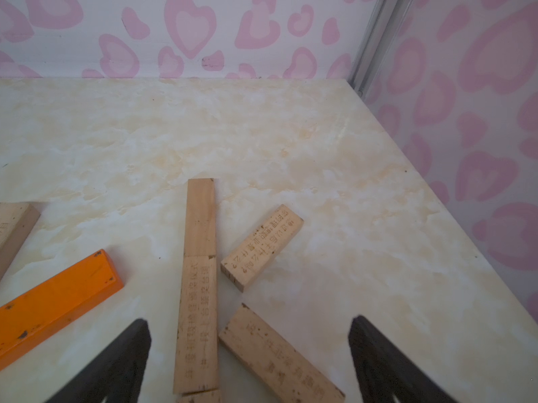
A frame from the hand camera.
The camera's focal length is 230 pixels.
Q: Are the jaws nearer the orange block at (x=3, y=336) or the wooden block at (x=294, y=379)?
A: The wooden block
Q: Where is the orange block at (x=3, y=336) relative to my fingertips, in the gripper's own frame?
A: 5.6 inches to the left, 1.5 inches down and 0.9 inches forward
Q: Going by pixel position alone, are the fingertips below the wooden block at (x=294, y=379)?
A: No
